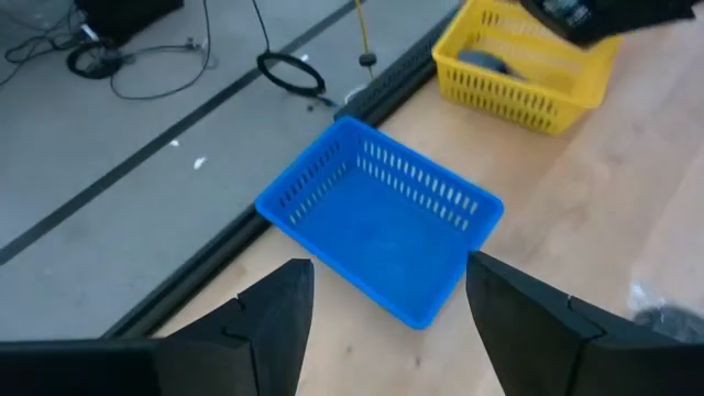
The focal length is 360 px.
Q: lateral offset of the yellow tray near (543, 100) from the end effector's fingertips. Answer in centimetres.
15.8 cm to the right
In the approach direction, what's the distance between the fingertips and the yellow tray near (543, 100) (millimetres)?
233 mm
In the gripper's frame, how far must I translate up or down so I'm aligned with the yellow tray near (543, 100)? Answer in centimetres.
3.2 cm up
